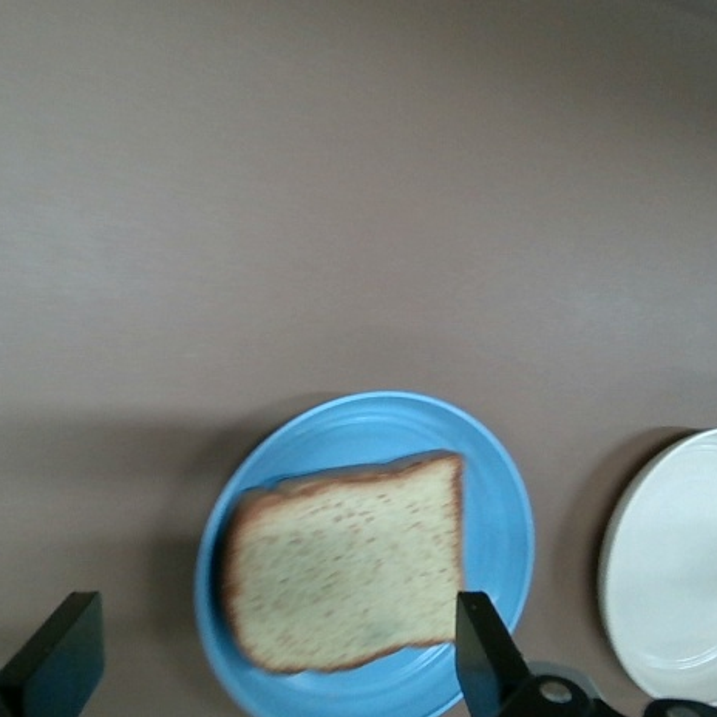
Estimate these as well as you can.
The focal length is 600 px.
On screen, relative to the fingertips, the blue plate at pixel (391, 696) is lower.
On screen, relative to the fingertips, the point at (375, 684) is lower.
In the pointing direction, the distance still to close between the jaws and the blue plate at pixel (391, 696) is 179 mm.
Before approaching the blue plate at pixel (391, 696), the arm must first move 53 mm to the right and 144 mm down.
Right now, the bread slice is 170 mm from the gripper tips.
